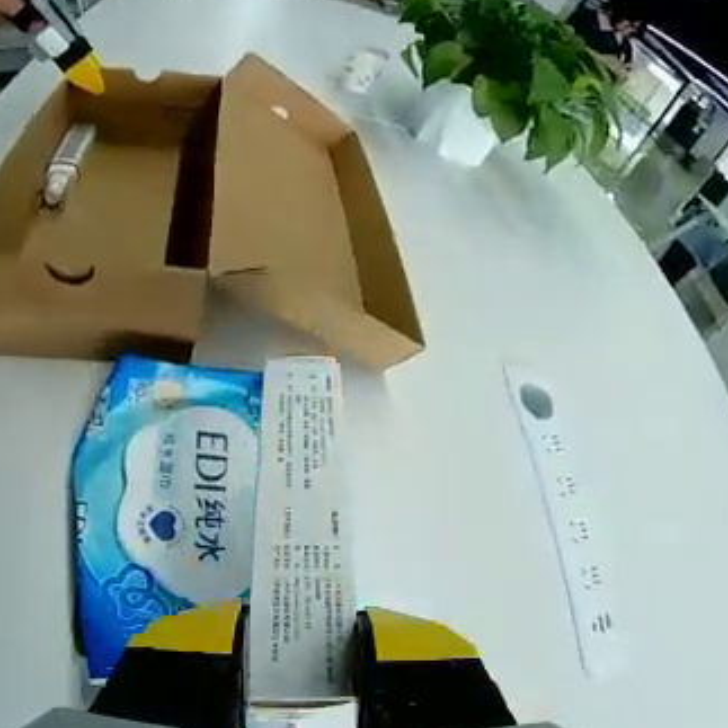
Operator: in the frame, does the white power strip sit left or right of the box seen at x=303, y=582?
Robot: right
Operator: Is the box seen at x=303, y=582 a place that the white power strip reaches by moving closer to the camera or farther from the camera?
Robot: closer
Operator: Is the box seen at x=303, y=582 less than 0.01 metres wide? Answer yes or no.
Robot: No.
